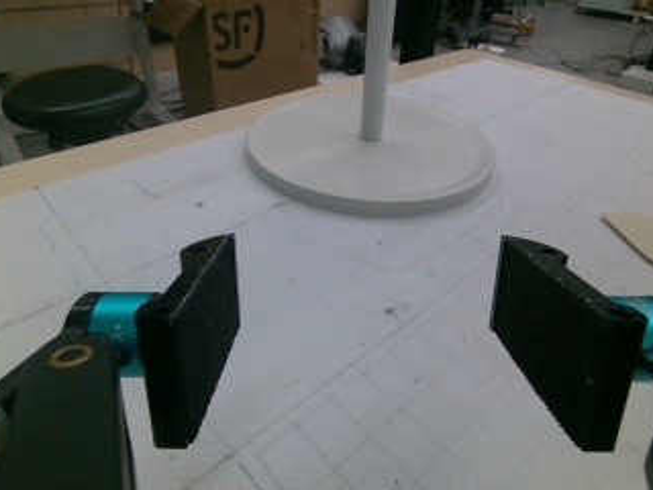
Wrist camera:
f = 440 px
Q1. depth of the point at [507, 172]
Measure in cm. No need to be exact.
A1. Roughly 37 cm from the viewpoint.

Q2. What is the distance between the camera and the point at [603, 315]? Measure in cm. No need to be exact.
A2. About 7 cm.

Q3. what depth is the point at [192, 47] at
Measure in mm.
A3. 1642 mm.

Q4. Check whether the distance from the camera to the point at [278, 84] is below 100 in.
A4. yes

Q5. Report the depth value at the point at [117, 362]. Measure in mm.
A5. I'd say 64 mm.

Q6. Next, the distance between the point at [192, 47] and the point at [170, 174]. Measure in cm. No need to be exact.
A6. I'd say 151 cm.

